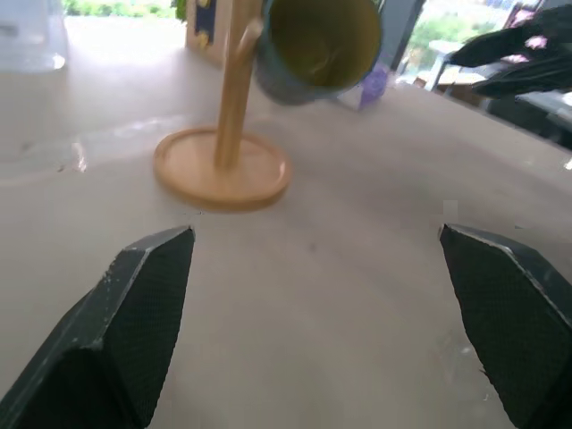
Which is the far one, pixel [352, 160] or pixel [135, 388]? Farther: pixel [352, 160]
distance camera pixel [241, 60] The camera is 236 millimetres from pixel [241, 60].
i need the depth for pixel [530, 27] Estimated at 304 millimetres.
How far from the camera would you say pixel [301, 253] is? It's roughly 248 millimetres from the lens.
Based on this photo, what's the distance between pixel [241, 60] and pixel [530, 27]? Roughly 260 millimetres.
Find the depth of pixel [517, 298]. Somewhere near 69 millimetres.
